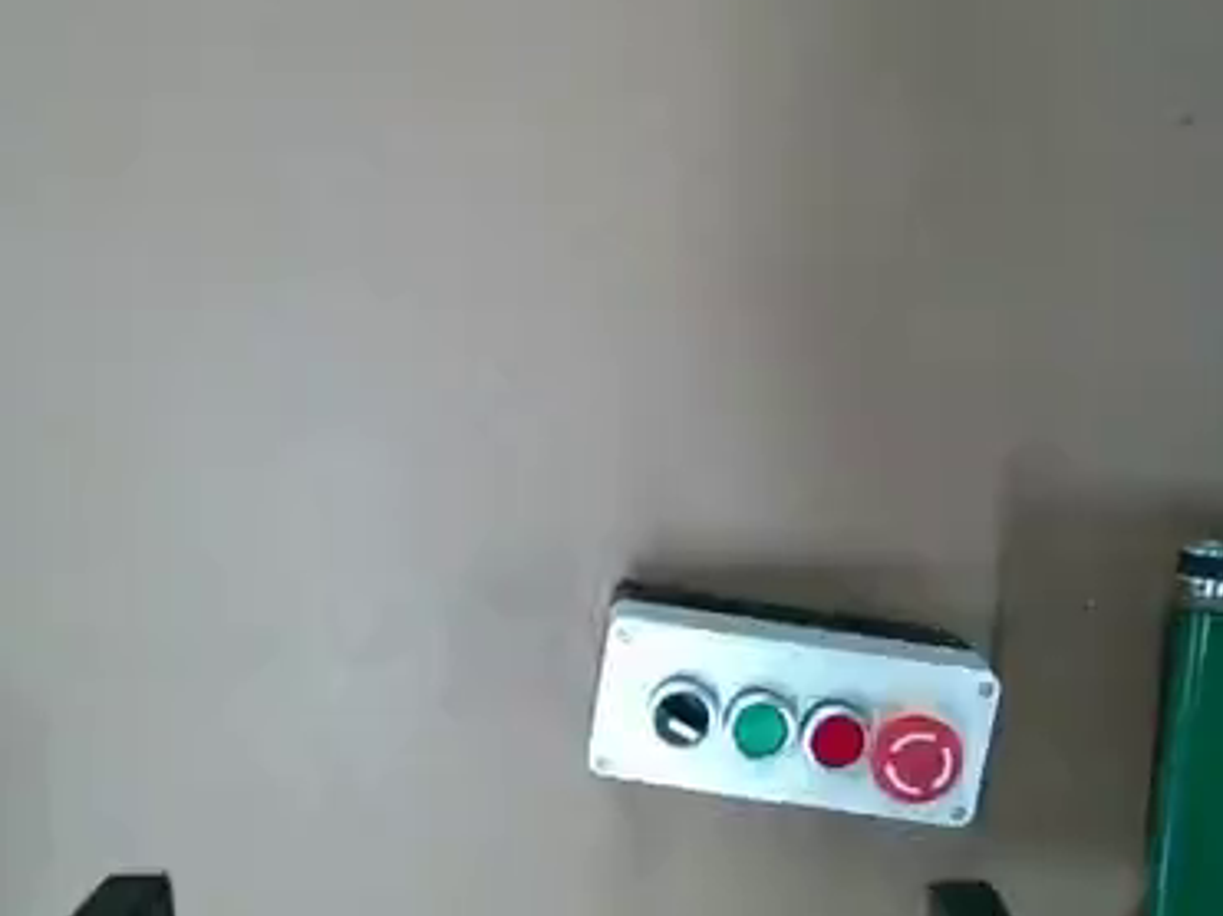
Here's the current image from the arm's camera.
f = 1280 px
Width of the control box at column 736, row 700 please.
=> 8.2 cm
